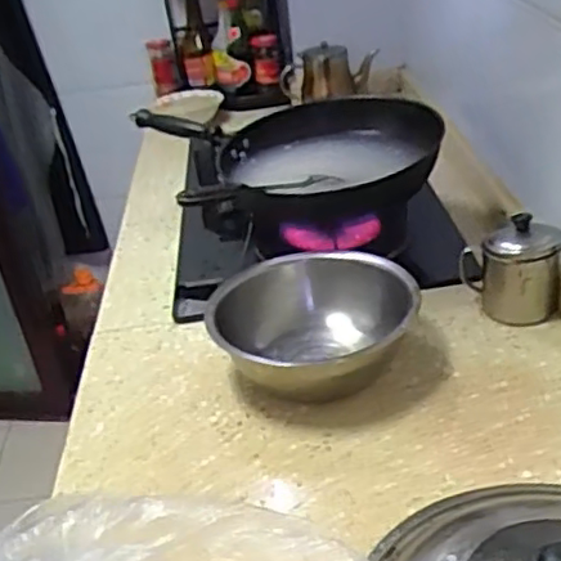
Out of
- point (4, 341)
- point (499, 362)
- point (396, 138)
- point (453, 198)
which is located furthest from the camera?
point (4, 341)

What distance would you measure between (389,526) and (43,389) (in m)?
1.643

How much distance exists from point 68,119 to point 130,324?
3.828ft

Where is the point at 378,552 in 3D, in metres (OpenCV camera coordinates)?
(0.086, 0.239, 0.664)

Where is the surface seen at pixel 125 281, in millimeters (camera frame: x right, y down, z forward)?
(-231, 1, 1167)

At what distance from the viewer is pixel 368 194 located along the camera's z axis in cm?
101.6

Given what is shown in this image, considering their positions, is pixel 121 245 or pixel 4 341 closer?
pixel 121 245

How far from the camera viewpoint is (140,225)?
52.13 inches

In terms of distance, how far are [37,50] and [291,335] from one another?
1285 millimetres

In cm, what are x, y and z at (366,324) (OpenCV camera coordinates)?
(10.7, 5.5, 96.0)

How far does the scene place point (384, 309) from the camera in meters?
0.957

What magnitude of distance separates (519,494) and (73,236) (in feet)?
5.531

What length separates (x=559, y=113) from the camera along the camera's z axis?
1.533 metres

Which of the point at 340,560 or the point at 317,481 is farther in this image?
the point at 317,481

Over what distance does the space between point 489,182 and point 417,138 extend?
0.196 meters

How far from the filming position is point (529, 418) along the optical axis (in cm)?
79.8

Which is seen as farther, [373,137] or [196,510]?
[373,137]

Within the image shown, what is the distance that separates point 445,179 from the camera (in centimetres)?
128.1

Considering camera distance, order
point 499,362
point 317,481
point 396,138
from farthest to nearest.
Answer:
point 396,138
point 499,362
point 317,481

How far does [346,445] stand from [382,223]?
1.284 ft

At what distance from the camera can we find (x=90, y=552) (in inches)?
23.46

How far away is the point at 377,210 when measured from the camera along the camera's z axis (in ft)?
3.477

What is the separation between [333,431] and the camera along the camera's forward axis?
2.697ft
